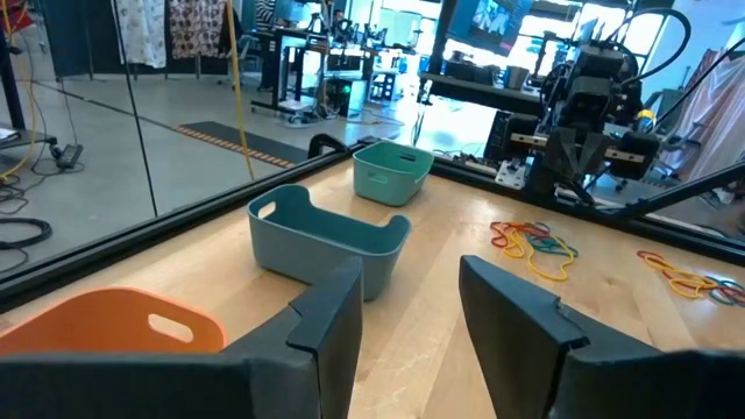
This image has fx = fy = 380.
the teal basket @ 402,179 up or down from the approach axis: down
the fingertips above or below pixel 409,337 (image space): above
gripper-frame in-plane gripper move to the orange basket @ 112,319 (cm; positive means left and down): (17, 8)
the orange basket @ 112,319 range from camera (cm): 23
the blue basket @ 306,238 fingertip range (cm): 23
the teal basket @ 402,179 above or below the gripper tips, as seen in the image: above
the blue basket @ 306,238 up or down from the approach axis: down
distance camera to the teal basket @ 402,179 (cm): 55
